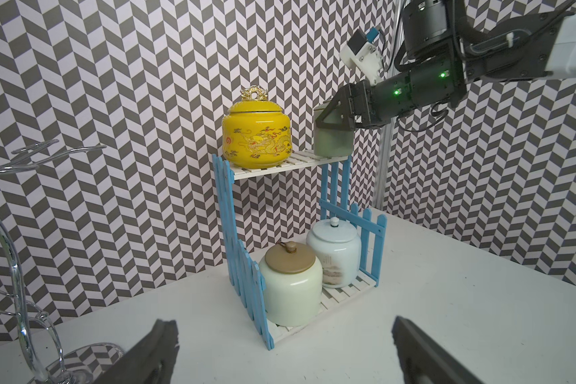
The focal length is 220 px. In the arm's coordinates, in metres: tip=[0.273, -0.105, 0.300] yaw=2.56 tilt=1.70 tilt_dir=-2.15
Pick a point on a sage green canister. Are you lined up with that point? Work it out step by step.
Sage green canister: at (332, 143)
Where the gripper would land if it went straight down: below the image
Offset right in the image ≈ 0.119 m
Offset up in the image ≈ 0.386 m
Image right, in the arm's axes = (cos(yaw), sin(yaw)) = (cos(2.56), sin(2.56)) = (-0.836, 0.549)
Image up, in the arm's axes = (-sin(yaw), cos(yaw)) = (-0.549, -0.836)
Move = offset right × image right + offset up × image up = 0.119 × (-0.836, 0.549) + 0.386 × (-0.549, -0.836) = (-0.311, -0.257) m
Target = tip + move = (0.273, -0.105) + (-0.311, -0.257) = (-0.038, -0.362) m
Distance to move = √((-0.311)² + (-0.257)²) = 0.403 m
Lined up (within 0.02 m)? 0.403 ≥ 0.02, so no
